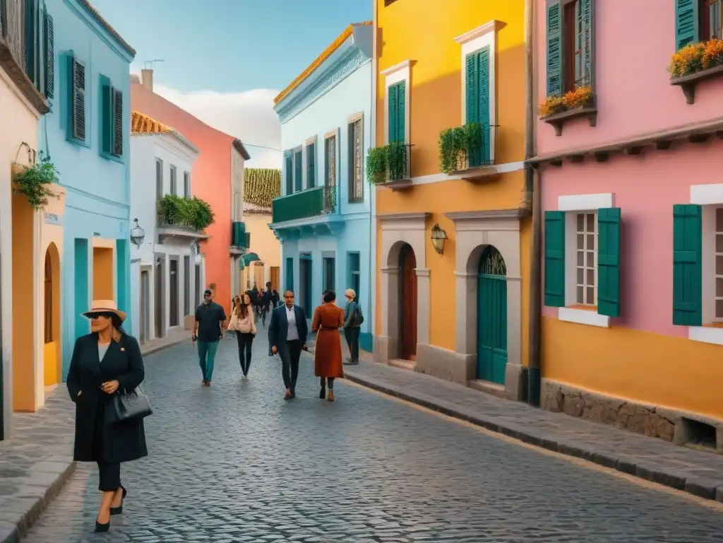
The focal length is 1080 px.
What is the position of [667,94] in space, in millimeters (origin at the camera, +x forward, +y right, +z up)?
(12180, 3453, 1995)

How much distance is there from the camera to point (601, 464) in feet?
35.7

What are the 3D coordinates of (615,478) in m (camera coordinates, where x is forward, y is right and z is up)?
(10.16, 2.39, -1.94)

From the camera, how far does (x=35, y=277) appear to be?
14.6 m

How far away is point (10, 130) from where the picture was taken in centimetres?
1304

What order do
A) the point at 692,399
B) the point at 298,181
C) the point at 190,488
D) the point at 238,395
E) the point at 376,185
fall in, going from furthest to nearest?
the point at 298,181 → the point at 376,185 → the point at 238,395 → the point at 692,399 → the point at 190,488

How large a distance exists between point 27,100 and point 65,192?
2.36 m

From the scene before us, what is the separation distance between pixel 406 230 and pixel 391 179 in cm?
105

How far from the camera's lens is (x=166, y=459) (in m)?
11.0

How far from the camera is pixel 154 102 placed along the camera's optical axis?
44.9 m

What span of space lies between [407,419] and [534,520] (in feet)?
20.5

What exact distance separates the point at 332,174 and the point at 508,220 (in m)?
13.1

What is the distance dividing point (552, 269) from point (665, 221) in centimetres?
272

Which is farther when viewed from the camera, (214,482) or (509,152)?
(509,152)

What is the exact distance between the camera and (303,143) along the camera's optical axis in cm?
3284

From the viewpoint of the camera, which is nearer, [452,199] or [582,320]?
[582,320]

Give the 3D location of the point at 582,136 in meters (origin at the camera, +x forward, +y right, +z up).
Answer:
(14.15, 2.89, 1.76)

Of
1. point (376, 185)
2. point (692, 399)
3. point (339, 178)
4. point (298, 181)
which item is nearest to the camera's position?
point (692, 399)

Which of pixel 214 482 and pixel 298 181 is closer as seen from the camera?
pixel 214 482

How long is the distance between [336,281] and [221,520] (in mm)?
20971

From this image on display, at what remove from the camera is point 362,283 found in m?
26.0

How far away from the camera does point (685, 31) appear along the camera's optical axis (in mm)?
11609

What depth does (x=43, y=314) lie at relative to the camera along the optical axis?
15.7m
